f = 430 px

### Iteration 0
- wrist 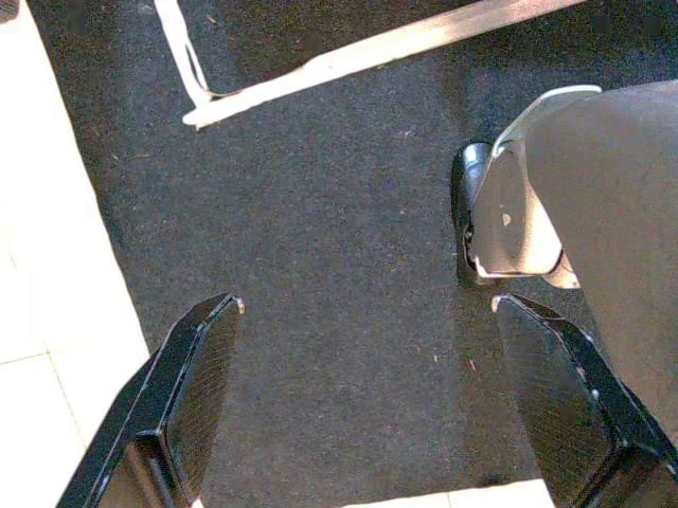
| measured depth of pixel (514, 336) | 10.3 cm |
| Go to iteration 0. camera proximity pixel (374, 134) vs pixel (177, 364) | pixel (177, 364) |

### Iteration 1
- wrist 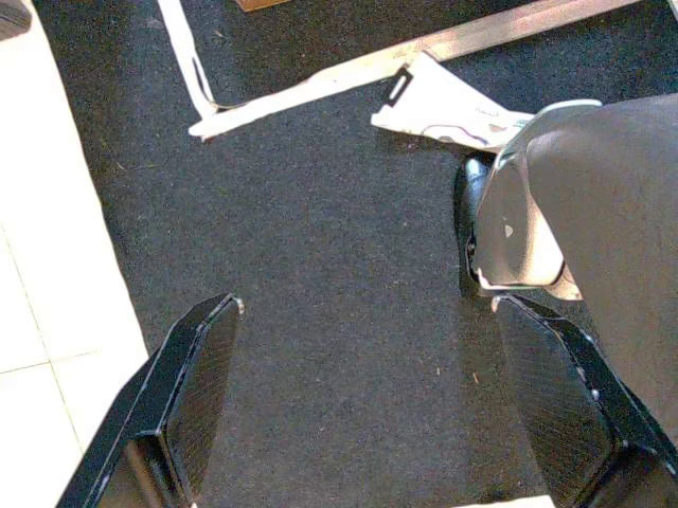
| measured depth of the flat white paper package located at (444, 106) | 54.2 cm |
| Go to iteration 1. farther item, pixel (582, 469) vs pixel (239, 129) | pixel (239, 129) |
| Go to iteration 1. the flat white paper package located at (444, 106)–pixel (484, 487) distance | 55.4 cm |
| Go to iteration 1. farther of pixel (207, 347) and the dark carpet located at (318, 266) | the dark carpet located at (318, 266) |
